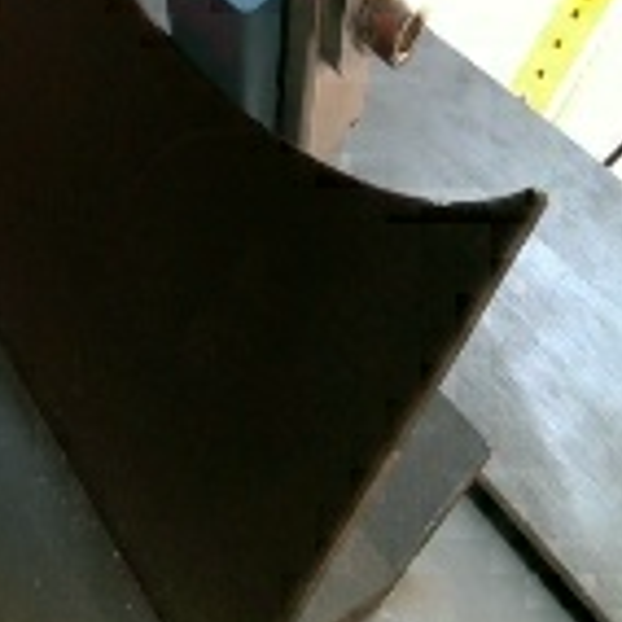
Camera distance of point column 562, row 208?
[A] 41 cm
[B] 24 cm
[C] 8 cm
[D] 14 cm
[A]
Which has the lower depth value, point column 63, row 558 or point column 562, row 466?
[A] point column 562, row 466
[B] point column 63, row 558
[B]
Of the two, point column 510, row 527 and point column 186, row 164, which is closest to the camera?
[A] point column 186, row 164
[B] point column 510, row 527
[A]
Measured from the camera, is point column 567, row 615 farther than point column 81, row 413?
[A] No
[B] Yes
[B]
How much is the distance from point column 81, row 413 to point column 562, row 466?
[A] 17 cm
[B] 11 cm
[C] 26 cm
[C]
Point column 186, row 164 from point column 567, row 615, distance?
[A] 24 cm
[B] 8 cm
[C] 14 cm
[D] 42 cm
[A]
